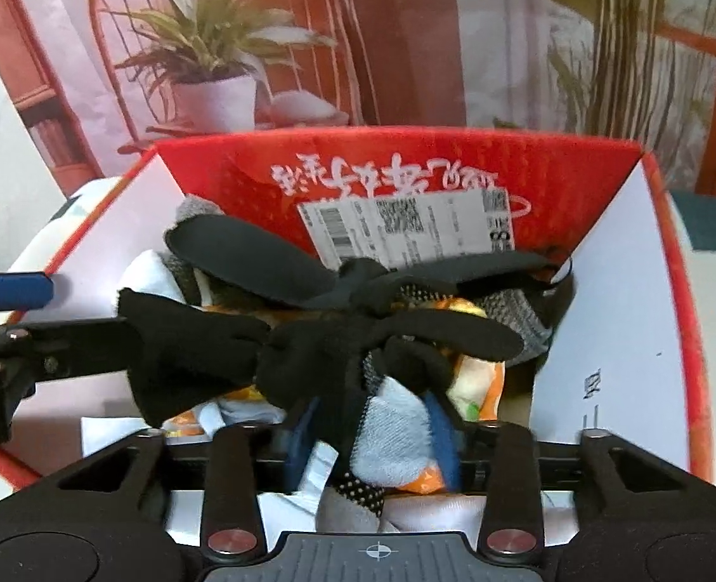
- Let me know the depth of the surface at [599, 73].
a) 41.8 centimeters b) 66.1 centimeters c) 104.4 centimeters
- a
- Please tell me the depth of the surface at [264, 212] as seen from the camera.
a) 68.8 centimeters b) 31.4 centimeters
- b
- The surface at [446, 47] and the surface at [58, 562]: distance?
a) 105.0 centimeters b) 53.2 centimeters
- b
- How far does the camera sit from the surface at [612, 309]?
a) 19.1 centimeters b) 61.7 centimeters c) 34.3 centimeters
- a
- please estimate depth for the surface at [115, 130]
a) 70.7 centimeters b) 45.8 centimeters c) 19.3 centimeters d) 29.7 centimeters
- a
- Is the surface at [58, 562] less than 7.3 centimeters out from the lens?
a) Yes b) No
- a
